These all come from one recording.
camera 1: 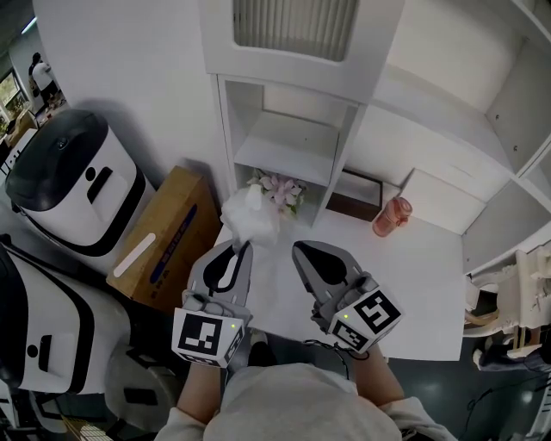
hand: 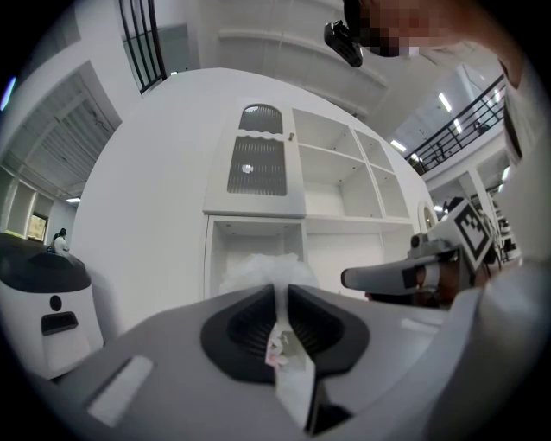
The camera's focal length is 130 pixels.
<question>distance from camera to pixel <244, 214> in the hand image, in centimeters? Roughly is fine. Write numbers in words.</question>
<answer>Thirty-six centimetres</answer>
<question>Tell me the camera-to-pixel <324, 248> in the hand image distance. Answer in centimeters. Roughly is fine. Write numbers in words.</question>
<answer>Sixty-five centimetres</answer>
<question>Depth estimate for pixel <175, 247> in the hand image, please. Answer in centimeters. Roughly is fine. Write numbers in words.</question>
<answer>Fifty centimetres</answer>
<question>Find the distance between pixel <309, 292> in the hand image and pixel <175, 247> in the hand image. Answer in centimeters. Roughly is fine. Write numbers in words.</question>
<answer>Sixty-four centimetres</answer>
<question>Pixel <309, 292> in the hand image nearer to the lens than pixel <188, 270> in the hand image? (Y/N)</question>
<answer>Y</answer>
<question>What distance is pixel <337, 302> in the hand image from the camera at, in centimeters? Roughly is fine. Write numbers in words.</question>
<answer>Six centimetres</answer>
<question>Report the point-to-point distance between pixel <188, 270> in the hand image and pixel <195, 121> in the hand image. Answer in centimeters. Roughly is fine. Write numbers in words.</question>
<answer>Ninety-nine centimetres</answer>
